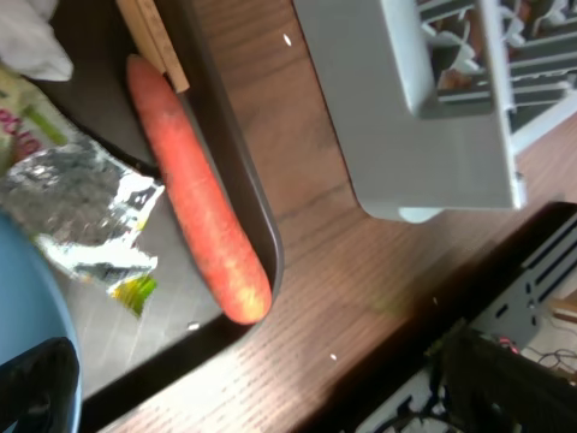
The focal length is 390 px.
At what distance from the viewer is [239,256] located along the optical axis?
18.4cm

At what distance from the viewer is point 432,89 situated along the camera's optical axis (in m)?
0.184

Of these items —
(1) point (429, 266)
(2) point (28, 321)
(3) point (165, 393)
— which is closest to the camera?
(2) point (28, 321)

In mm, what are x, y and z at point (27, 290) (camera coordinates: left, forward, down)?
(98, 138, 28)

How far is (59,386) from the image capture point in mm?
84

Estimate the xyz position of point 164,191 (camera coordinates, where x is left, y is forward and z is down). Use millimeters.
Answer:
(61, 187, -12)

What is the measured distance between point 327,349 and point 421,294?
8.9 centimetres

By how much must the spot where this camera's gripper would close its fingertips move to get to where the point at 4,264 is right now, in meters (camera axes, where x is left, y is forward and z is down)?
(0.099, 0.044, -0.016)

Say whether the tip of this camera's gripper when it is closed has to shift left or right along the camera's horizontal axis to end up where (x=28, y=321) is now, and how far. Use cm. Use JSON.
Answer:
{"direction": "left", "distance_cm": 9.5}

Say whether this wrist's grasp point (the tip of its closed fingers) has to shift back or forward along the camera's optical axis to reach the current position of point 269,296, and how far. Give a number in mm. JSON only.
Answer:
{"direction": "forward", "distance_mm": 103}

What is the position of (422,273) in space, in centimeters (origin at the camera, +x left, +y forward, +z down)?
(-10.0, 29.9, 4.3)

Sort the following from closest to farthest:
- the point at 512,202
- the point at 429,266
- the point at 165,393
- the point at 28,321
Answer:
the point at 28,321 → the point at 512,202 → the point at 165,393 → the point at 429,266

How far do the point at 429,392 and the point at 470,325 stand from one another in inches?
2.29

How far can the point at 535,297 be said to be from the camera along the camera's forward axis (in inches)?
13.33

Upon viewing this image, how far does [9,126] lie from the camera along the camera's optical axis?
0.143 metres

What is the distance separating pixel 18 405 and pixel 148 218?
12.2 cm

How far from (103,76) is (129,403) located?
0.154 m

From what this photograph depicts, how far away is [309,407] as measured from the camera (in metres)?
0.263

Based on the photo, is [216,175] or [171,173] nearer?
[171,173]

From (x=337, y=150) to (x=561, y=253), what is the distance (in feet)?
0.808

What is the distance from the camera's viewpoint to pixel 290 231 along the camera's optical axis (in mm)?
234

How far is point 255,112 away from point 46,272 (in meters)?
0.129

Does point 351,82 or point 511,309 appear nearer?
point 351,82

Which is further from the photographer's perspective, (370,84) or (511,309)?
(511,309)

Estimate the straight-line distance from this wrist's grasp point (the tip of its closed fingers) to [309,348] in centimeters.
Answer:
16.9

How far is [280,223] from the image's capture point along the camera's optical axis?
0.229 meters

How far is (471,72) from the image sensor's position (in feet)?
0.884
